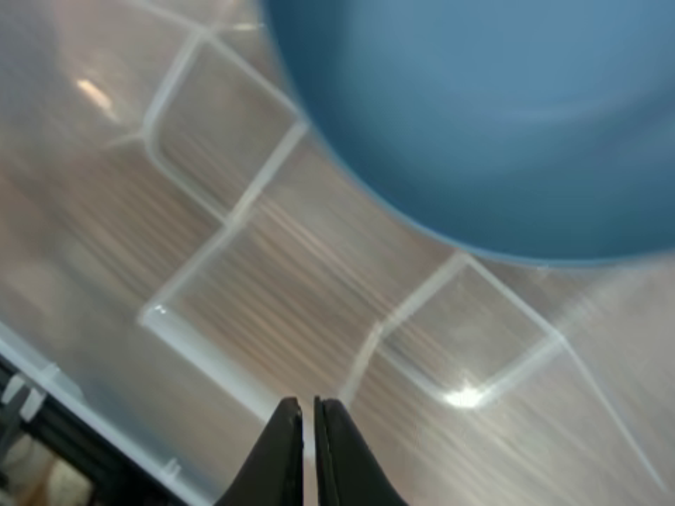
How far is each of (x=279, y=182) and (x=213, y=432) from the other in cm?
19.5

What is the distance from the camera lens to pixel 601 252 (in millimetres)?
172

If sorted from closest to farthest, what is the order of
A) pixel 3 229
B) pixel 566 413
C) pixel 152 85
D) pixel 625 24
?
pixel 625 24
pixel 152 85
pixel 566 413
pixel 3 229

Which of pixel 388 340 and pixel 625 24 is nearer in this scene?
pixel 625 24

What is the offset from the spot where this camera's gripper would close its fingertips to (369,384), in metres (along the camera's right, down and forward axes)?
(0.023, 0.046, 0.185)

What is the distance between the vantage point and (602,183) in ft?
0.626

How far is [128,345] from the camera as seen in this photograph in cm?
30.9

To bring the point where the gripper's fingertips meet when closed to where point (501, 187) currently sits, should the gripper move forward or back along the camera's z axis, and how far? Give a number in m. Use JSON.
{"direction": "forward", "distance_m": 0.106}

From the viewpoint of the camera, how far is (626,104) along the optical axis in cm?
19.4

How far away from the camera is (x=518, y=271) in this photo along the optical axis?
234 millimetres

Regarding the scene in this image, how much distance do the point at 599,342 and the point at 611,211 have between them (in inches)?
3.53

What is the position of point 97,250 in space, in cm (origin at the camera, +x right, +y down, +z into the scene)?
(-15.3, -0.1, 28.4)

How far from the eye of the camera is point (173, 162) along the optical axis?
0.251m

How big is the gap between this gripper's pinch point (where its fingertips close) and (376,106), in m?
0.151

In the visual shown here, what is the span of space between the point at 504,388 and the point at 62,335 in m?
0.298

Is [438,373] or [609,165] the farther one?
[438,373]

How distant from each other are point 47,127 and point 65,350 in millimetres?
162

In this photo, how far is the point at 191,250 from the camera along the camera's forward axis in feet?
0.885

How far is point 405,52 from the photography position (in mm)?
205

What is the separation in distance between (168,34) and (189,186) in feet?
0.257

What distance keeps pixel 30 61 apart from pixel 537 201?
274 mm

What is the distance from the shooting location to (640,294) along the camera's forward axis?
22.7 centimetres

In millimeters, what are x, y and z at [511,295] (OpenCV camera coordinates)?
(90, 22, 240)

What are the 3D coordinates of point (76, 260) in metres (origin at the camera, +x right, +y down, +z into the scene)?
(-0.171, 0.005, 0.291)

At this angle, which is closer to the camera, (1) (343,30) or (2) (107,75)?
(1) (343,30)

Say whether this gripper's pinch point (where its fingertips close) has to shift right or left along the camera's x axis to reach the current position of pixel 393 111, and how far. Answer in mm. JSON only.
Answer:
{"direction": "right", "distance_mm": 29}

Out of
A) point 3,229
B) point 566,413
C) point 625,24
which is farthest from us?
point 3,229
